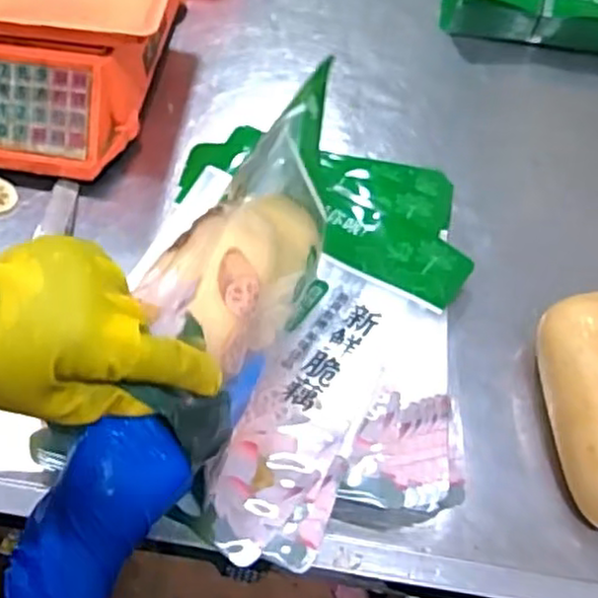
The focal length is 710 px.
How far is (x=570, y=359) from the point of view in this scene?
48.1 cm

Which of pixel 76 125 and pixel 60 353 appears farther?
pixel 76 125

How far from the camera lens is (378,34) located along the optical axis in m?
0.729

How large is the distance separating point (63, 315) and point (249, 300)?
132mm

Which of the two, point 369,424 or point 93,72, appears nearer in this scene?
point 369,424

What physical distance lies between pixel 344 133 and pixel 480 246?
0.166 meters

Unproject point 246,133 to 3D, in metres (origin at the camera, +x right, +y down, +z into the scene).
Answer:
(-0.047, -0.144, 0.614)

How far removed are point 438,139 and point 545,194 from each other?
10.5cm

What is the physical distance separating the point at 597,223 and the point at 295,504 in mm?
361

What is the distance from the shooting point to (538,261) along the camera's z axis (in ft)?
1.938

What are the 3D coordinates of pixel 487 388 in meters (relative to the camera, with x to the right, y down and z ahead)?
(0.138, 0.066, 0.527)

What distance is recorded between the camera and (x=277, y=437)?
1.554 feet

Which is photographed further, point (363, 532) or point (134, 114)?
point (134, 114)

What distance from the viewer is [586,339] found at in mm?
485

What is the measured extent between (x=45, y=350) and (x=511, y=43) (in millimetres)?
600

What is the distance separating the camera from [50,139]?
1.873 ft

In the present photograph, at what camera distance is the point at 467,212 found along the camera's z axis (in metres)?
0.610

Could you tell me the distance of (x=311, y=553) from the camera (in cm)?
42.8

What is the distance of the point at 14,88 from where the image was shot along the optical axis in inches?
22.10

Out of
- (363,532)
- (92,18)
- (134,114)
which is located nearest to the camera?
(363,532)

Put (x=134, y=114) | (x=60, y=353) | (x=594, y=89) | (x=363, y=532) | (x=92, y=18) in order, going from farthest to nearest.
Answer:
1. (x=594, y=89)
2. (x=134, y=114)
3. (x=92, y=18)
4. (x=363, y=532)
5. (x=60, y=353)

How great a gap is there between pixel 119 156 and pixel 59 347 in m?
0.369

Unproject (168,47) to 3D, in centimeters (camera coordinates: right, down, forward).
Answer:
(-13.0, -24.8, 69.3)
